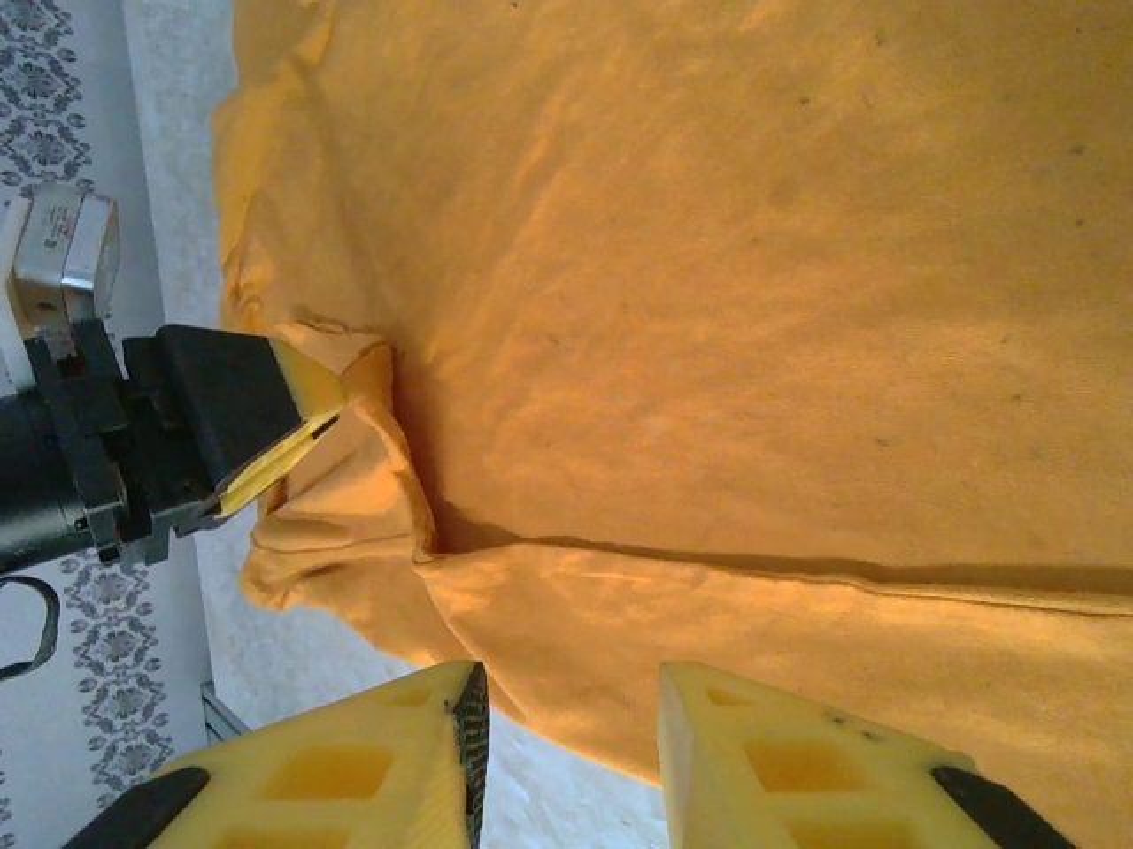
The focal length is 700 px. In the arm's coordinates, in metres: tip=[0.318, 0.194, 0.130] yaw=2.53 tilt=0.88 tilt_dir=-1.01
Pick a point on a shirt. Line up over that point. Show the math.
Shirt: pixel (339, 513)
Where the gripper would land: (923, 527)
Gap right in the image ~ -0.305 m
Gap up in the image ~ -0.054 m (measured parallel to the ground, though from here the point appears above the landing spot)
Image right, in the arm's axes = (cos(yaw), sin(yaw)) = (cos(2.53), sin(2.53)) = (-0.819, 0.574)
Image up, in the arm's axes = (-sin(yaw), cos(yaw)) = (-0.574, -0.819)
Move = gap right * image right + gap up * image up = -0.305 * (-0.819, 0.574) + (-0.054) * (-0.574, -0.819) = (0.281, -0.131) m
New position = tip + move = (0.318, 0.194) + (0.281, -0.131) = (0.599, 0.063) m
Length of the move = sqrt(0.281**2 + (-0.131)**2) = 0.310 m
Lined up to begin with (within 0.02 m)? 0.310 >= 0.02, so no
